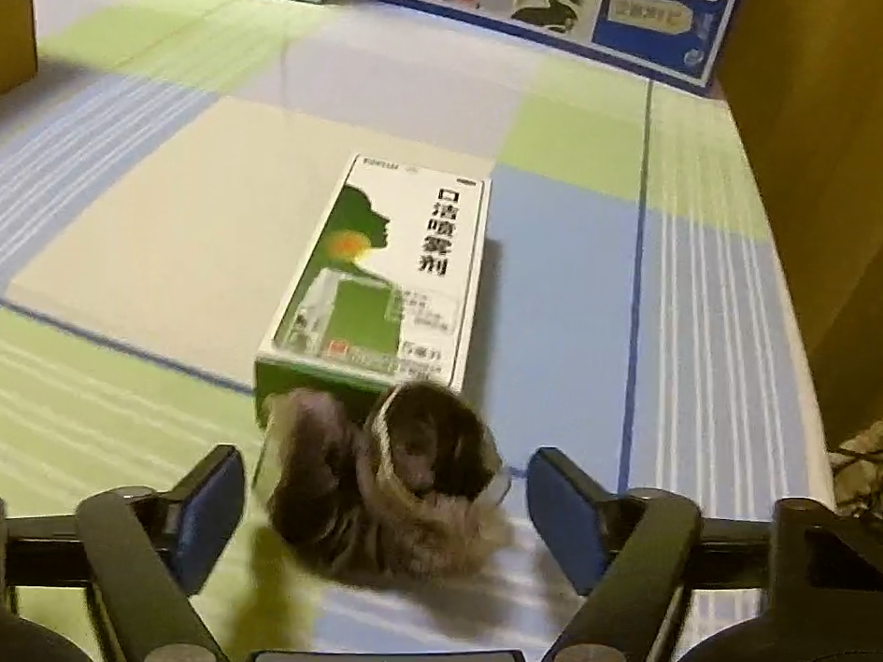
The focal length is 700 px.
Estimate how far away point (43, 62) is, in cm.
36.6
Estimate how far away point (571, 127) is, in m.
0.38
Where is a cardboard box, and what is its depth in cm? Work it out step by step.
Position in the image: (377, 306)
Endpoints: (291, 286), (473, 314)
Size in the image = sqrt((473 - 291)^2 + (314 - 286)^2) = 184 px
Physical size ≈ 5.4 cm
Distance from the camera = focal length * physical size / size in the image = 700 * 5.4 / 184 = 20.5 cm
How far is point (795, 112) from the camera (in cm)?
53.4
